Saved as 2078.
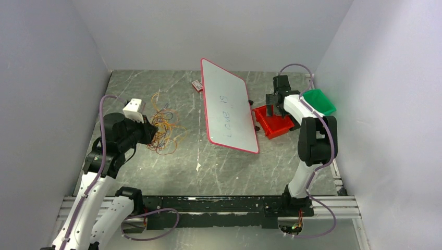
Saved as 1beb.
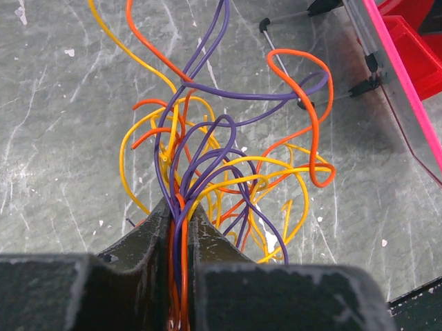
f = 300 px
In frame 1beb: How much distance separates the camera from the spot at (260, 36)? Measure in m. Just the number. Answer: 0.467
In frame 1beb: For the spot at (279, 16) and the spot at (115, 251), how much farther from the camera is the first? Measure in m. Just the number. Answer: 0.411
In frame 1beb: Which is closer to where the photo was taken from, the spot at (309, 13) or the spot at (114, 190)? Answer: spot at (114, 190)
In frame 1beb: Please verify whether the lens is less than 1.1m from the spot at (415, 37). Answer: Yes
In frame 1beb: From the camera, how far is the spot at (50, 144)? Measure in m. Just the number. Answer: 0.332
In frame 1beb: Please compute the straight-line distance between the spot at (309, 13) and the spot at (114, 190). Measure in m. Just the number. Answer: 0.423
